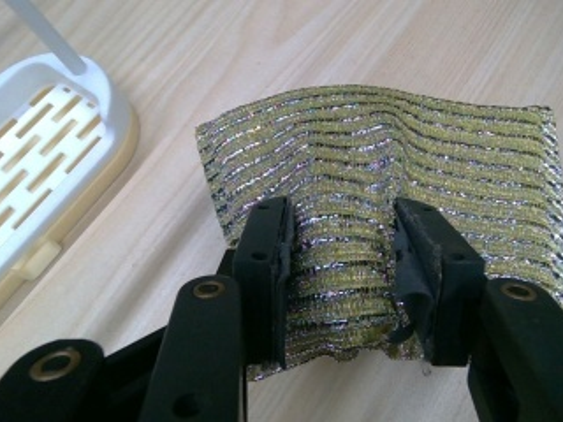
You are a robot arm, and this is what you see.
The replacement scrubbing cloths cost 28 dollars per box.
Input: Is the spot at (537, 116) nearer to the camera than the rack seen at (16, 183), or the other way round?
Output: The spot at (537, 116)
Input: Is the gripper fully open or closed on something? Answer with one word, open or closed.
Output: Closed
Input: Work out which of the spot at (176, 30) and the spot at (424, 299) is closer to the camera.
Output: The spot at (424, 299)
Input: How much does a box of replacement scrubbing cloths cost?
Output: A box of replacement scrubbing cloths costs 28 dollars.
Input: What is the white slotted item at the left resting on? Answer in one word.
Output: Table
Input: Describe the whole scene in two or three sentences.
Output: A black two-fingered gripper is pinching a striped gold and silver piece of fabric over a light wood-grain surface. At the left edge is part of a white and cream plastic item with a slotted base and a thin upright bar.
